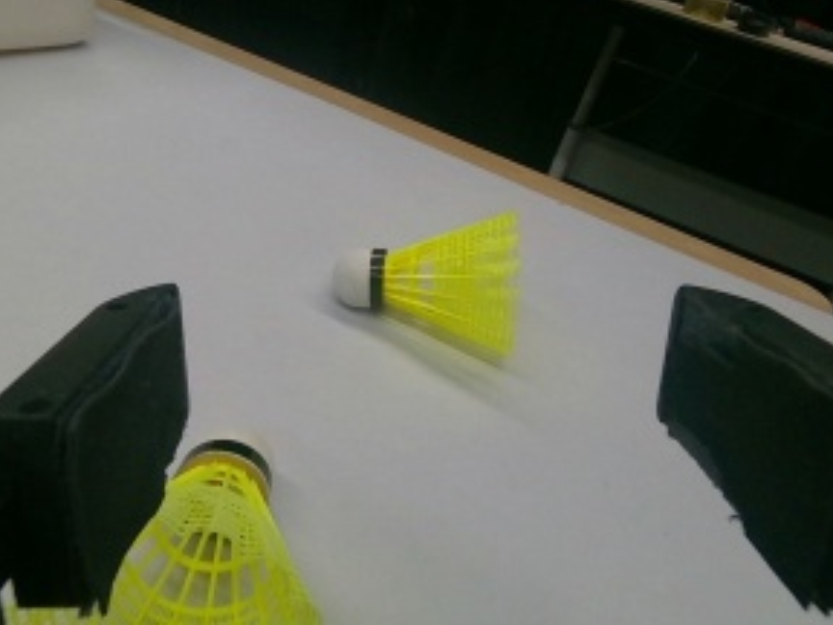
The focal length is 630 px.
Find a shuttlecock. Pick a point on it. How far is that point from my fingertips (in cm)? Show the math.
Where the fingertips would meet: pixel (418, 314), depth ≈ 11.2 cm
Shuttlecock: pixel (441, 282), depth ≈ 26.4 cm
Ahead = object depth - fingertip depth = 26.4 - 11.2 = 15.2 cm
Right of the fingertips ≈ 2.1 cm
Down from the fingertips ≈ -0.5 cm
Total distance = √(ahead² + right² + down²) = √(15.2² + 2.1² + (-0.5)²) = 15.4 cm
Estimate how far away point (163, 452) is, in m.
0.087
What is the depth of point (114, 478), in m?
0.072
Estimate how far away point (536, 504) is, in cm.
21.6
